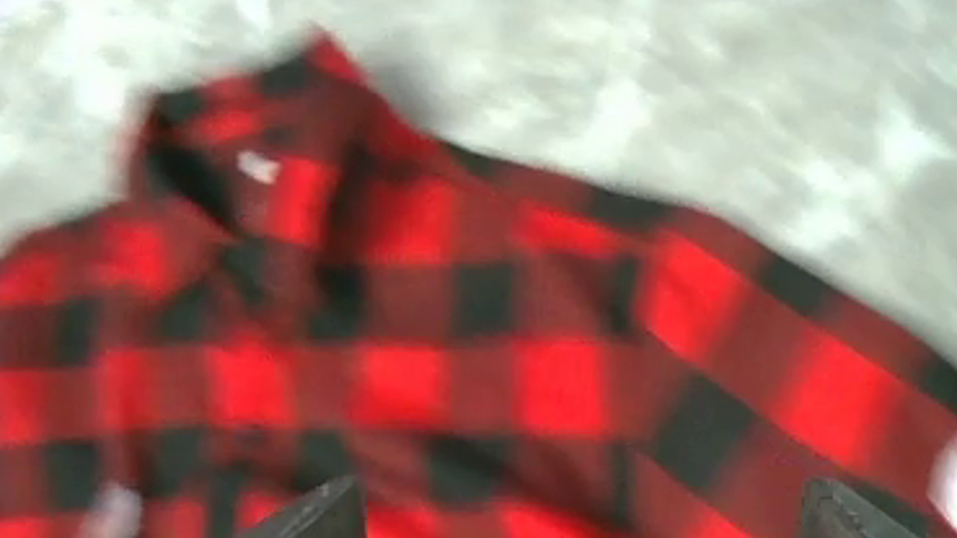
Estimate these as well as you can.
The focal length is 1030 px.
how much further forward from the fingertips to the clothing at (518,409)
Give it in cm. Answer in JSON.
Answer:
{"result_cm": 16.6}
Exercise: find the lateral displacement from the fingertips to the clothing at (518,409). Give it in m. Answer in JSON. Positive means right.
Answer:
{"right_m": -0.035}
